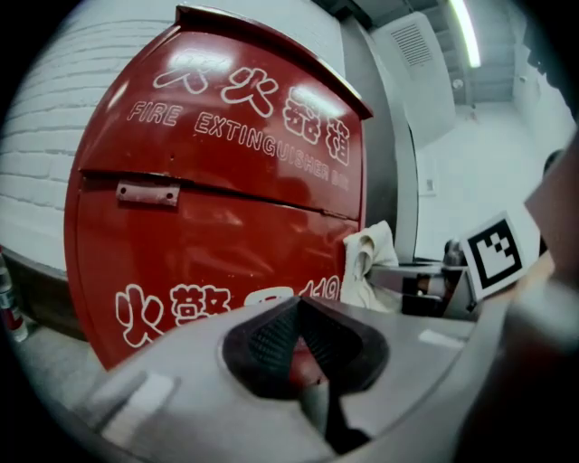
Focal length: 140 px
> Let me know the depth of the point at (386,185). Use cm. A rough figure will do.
About 35 cm.
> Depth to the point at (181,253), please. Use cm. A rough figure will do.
About 8 cm.
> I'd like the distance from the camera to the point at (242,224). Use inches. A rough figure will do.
About 4 in.
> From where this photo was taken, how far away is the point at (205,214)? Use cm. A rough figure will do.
About 8 cm.
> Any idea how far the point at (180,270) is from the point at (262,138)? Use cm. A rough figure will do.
About 12 cm.
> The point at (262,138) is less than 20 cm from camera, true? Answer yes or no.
Yes.
